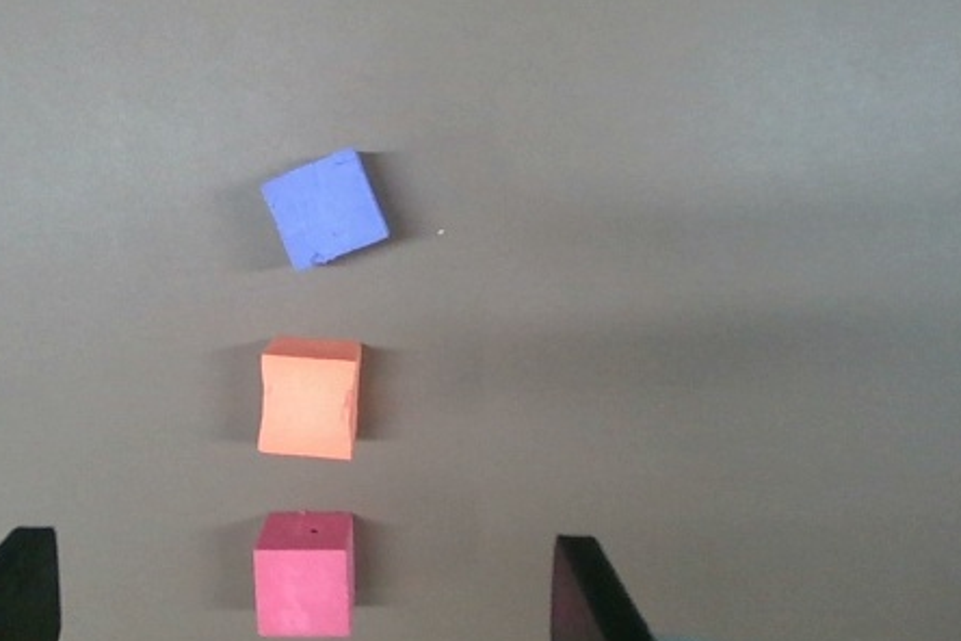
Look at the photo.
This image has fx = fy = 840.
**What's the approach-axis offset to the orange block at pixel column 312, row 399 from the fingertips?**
roughly 35.2 centimetres

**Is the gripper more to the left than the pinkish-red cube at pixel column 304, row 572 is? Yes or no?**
no

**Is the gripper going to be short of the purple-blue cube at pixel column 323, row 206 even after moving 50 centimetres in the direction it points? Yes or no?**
no

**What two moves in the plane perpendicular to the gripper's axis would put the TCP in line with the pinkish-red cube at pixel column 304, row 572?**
2.6 centimetres left / 16.6 centimetres down

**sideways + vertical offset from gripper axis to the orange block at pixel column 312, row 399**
1.9 centimetres left / 5.2 centimetres down

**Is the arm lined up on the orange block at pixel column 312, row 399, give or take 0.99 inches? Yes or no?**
no

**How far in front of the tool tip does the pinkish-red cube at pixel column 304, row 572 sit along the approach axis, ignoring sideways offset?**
roughly 35.7 centimetres

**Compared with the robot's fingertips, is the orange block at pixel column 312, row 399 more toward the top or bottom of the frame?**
top

